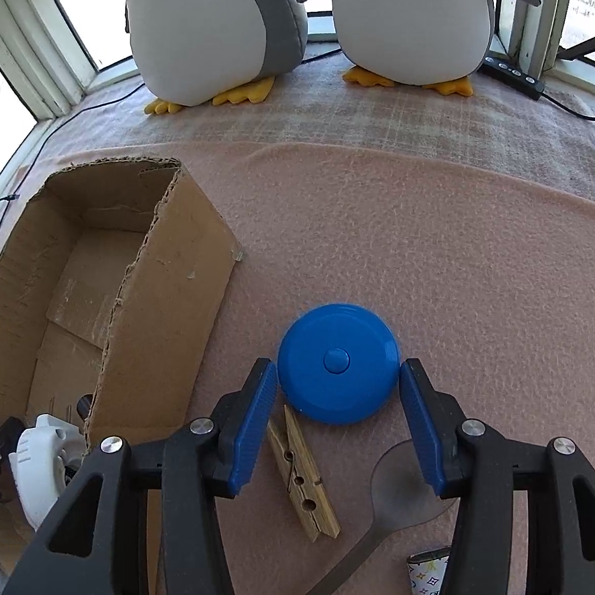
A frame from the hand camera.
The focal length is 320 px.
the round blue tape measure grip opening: 1.8 inches.
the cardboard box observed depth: 6.5 inches.
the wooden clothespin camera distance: 4.3 inches.
